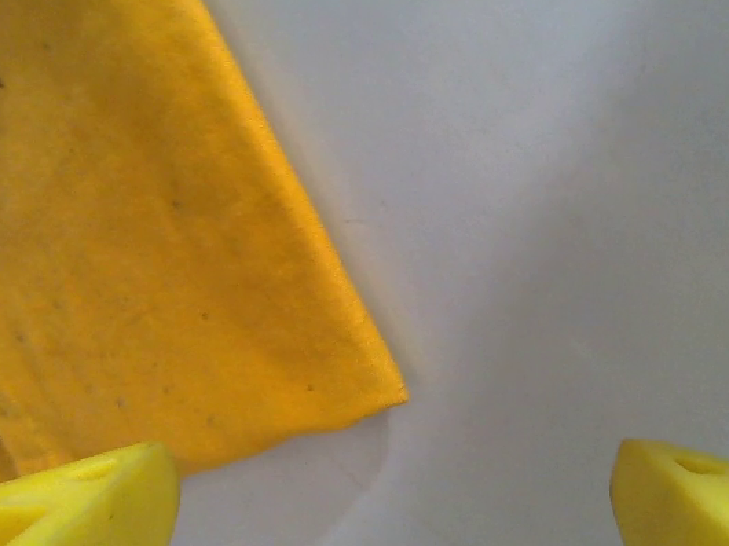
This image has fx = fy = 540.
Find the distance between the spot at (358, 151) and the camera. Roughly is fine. About 14cm
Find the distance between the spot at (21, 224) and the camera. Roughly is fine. About 21cm
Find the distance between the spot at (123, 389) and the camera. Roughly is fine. About 21cm
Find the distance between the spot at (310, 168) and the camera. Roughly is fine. About 15cm
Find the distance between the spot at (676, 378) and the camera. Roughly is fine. About 12cm
